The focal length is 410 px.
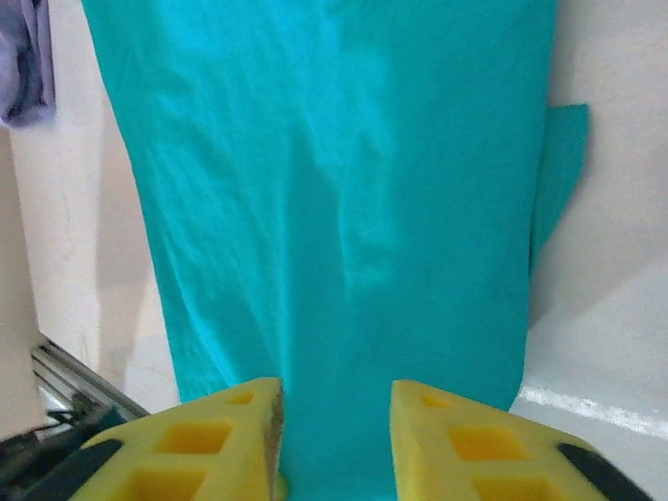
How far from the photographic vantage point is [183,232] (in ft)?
1.012

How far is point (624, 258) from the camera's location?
142 mm

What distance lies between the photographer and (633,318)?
5.61 inches

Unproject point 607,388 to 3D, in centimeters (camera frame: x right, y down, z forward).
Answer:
(10.2, 5.1, 15.0)

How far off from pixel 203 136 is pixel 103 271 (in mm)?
250

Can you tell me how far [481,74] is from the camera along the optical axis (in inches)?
6.21

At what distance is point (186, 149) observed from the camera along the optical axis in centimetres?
29.3

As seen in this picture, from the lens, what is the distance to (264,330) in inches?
10.66

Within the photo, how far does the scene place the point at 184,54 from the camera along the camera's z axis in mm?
281

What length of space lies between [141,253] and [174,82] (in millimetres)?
165

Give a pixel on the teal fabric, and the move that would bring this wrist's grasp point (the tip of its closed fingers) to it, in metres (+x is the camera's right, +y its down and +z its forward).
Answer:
[344,188], offset (0.005, -0.065, 0.113)

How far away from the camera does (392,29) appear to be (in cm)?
17.7

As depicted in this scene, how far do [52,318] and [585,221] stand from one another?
0.691m

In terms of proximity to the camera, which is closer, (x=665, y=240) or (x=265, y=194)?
(x=665, y=240)

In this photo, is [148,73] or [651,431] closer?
[651,431]

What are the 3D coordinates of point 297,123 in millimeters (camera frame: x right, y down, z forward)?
(-19, -70, 227)

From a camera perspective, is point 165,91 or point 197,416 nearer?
point 197,416

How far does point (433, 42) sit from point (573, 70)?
0.054 m
